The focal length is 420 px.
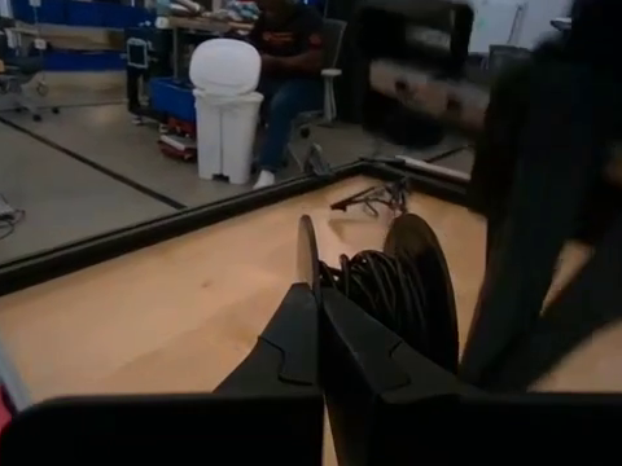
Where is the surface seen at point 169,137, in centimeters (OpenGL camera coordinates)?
(-113.5, 75.9, -327.7)

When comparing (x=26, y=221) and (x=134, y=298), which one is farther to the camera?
(x=26, y=221)

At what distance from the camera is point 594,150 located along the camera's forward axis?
10.2 cm

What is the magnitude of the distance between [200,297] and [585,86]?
29.7 cm

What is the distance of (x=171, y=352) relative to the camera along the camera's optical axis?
0.279m

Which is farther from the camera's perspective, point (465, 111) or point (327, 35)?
point (327, 35)

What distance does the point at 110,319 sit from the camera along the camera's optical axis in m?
0.300

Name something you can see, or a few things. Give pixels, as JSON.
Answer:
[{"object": "round dark disc", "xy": [426, 277]}]

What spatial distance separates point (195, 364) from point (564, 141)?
24.3 centimetres

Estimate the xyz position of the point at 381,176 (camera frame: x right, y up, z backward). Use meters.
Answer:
(0.111, 0.090, -0.680)

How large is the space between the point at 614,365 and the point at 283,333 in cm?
35.9

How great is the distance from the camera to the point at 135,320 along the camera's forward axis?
0.304 meters

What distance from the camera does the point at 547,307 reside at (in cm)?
9.3

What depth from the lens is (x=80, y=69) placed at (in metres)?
4.740

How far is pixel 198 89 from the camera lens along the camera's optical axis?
2.611 meters

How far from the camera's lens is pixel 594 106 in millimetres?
103

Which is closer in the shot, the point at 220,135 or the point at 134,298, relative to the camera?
the point at 134,298
